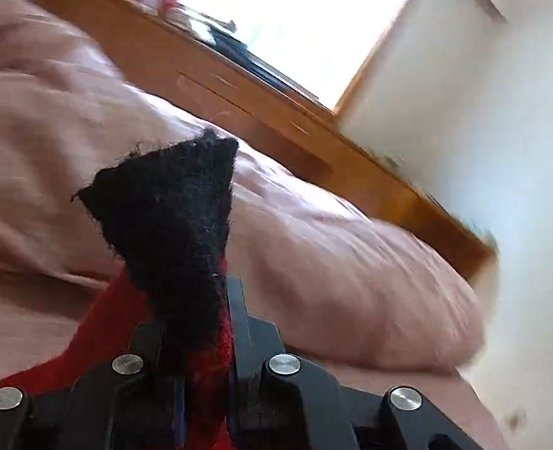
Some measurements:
Q1. What's the camera's distance to the spot at pixel [528, 202]?
A1. roughly 6.3 feet

Q2. What's the camera's distance to the spot at pixel [108, 23]?
A2. roughly 5.6 feet

Q3. What's the camera's distance to the spot at pixel [311, 154]?
A3. roughly 7.5 feet

Q4. What's the camera's distance to the spot at pixel [465, 109]?
A4. roughly 8.7 feet

Q5. What's the camera's distance to the spot at pixel [496, 228]?
A5. roughly 6.8 feet

Q6. What's the camera's distance to the spot at pixel [226, 83]?
A6. roughly 6.6 feet

Q7. Please estimate how far the spot at pixel [528, 202] lies from the spot at pixel [183, 305].
A7. roughly 7.8 feet

